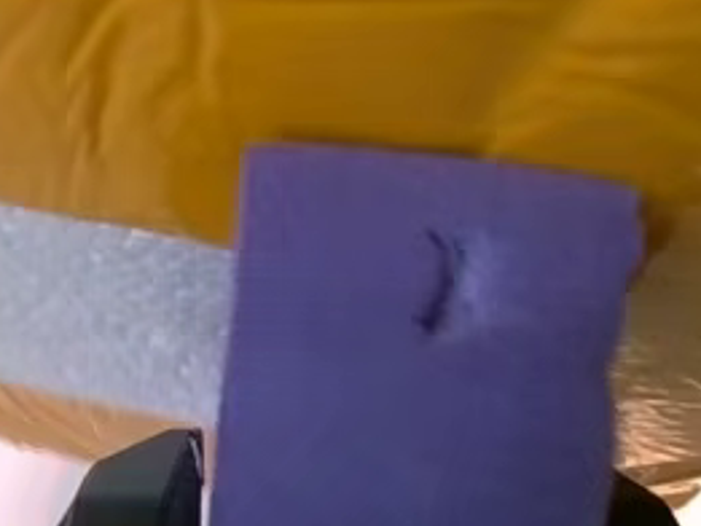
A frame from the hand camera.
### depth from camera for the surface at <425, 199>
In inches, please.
Maybe 2.6 inches.

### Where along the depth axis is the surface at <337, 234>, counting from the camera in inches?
It's about 2.6 inches away.

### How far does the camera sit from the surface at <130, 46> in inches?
Roughly 2.7 inches.

